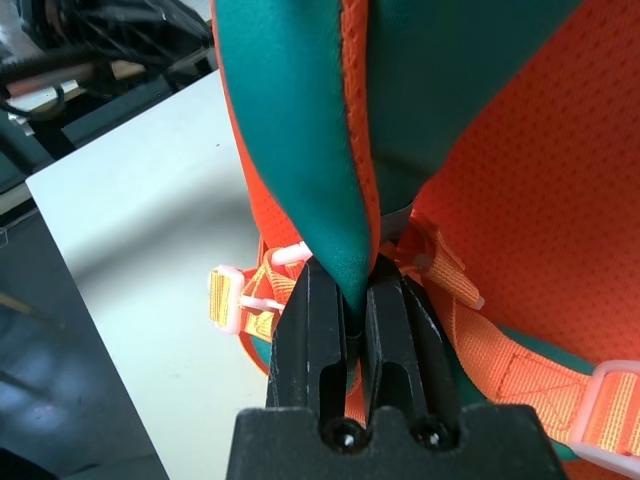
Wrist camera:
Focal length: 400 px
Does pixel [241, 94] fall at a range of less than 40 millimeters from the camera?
No

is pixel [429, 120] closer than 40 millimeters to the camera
No

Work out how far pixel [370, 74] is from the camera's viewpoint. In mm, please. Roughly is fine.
Roughly 71 millimeters

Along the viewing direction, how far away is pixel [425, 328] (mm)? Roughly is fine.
Roughly 86 millimeters

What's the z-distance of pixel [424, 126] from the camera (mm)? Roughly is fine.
Roughly 86 millimeters

